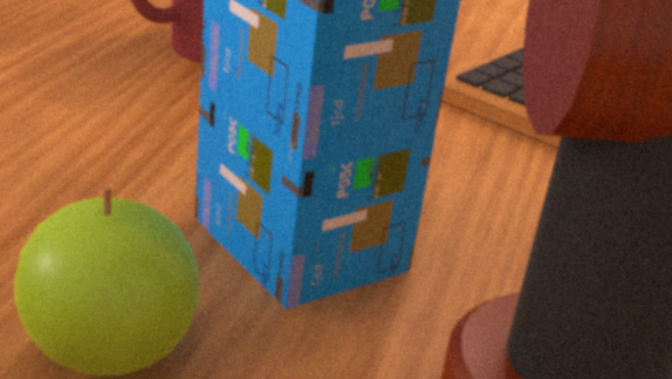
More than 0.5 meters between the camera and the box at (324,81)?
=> no
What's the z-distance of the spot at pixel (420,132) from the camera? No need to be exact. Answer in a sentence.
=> In camera coordinates, the spot at pixel (420,132) has a depth of 0.41 meters.
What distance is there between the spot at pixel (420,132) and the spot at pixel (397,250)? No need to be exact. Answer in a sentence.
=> A string stretched from the spot at pixel (420,132) to the spot at pixel (397,250) would measure 0.06 meters.
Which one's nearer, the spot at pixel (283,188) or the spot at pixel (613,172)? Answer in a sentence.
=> Between the spot at pixel (283,188) and the spot at pixel (613,172), the one closer to the camera is the spot at pixel (613,172).
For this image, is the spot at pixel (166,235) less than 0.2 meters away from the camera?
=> no
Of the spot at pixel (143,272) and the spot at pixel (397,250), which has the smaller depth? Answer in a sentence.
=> Out of the spot at pixel (143,272) and the spot at pixel (397,250), closest to the camera is the spot at pixel (143,272).
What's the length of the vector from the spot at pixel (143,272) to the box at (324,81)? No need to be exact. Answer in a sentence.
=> Measured point to point, the spot at pixel (143,272) and the box at (324,81) are 0.10 meters apart.
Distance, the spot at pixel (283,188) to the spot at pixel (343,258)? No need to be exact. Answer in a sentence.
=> The 3D distance between the spot at pixel (283,188) and the spot at pixel (343,258) comes to 0.05 meters.
